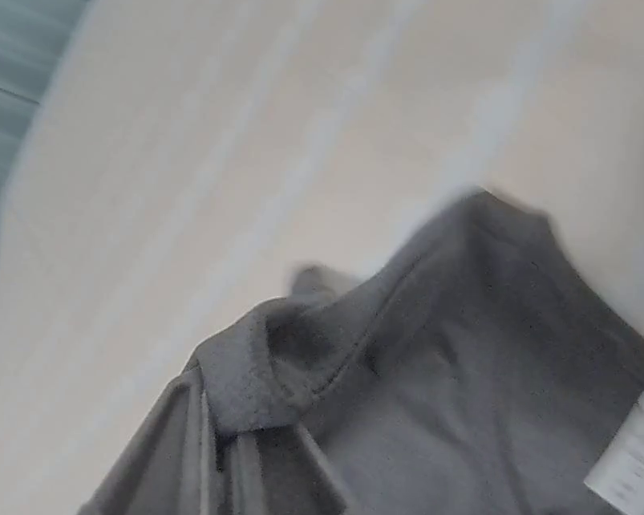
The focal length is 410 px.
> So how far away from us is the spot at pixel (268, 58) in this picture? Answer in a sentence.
The spot at pixel (268, 58) appears at a camera distance of 26.5 centimeters.
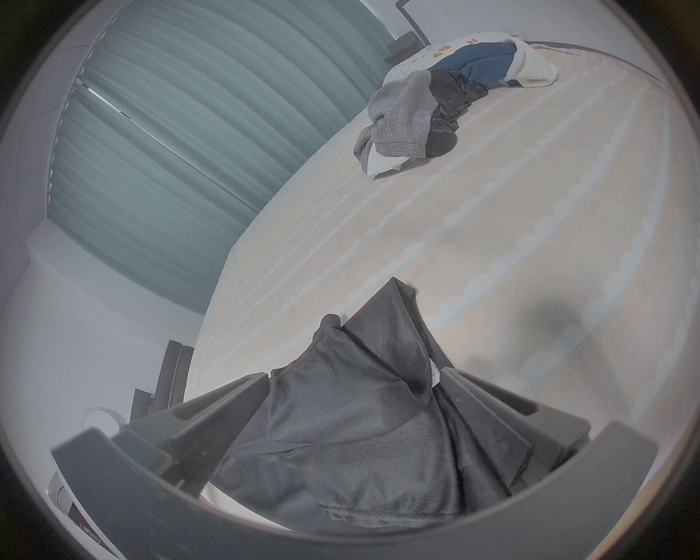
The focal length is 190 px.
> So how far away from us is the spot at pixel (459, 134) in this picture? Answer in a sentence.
The spot at pixel (459, 134) appears at a camera distance of 23.9 centimeters.
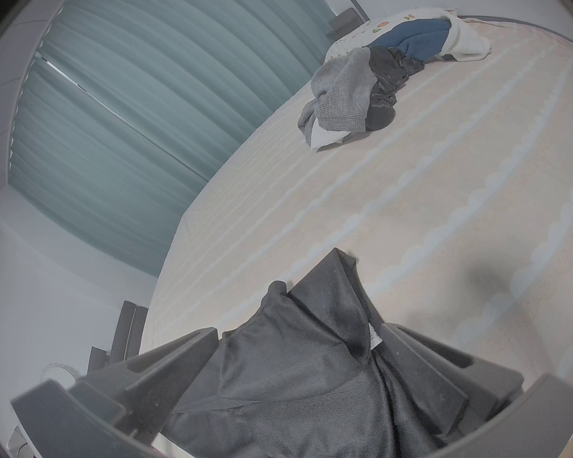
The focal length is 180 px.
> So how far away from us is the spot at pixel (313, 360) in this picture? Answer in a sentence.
The spot at pixel (313, 360) appears at a camera distance of 12.5 centimeters.
